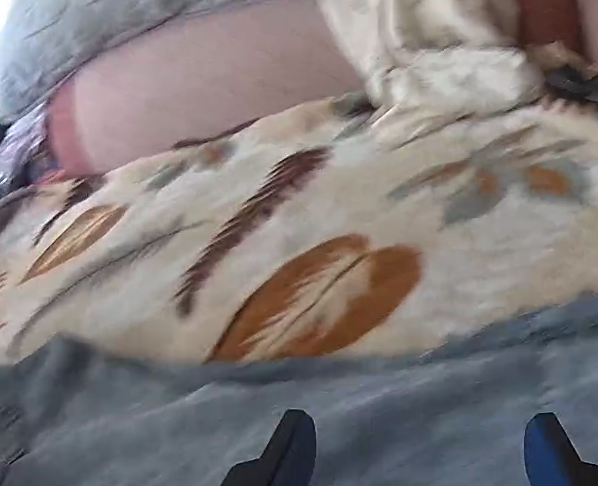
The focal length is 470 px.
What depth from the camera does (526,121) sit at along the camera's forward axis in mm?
399

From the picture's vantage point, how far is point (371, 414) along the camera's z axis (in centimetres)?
21.2

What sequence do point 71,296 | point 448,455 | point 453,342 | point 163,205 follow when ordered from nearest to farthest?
point 448,455 → point 453,342 → point 71,296 → point 163,205

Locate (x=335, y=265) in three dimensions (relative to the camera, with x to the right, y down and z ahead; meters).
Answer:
(0.026, 0.016, 0.337)

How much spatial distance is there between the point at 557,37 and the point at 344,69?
0.28 meters

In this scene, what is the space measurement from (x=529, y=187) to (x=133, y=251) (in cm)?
37.3

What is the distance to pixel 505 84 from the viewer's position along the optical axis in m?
0.42

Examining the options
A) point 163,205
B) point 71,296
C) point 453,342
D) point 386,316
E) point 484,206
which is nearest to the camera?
point 453,342

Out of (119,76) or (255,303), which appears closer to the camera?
(255,303)

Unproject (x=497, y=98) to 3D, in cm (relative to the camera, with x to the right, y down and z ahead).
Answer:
(18.6, -14.6, 42.0)

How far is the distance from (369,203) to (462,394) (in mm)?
210

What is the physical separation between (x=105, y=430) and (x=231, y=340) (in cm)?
10.8

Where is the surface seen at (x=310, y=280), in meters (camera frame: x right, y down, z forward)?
(0.008, 0.026, 0.335)

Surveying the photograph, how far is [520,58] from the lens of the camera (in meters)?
0.41

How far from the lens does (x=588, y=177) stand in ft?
1.02

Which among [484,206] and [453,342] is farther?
[484,206]

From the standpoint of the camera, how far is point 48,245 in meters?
0.58

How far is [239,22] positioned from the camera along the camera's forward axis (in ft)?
1.88

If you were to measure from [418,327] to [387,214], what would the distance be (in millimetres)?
119

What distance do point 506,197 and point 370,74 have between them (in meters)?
0.27

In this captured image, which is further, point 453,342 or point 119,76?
point 119,76

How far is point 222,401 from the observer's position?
258 millimetres

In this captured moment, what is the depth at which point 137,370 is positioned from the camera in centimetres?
30.8
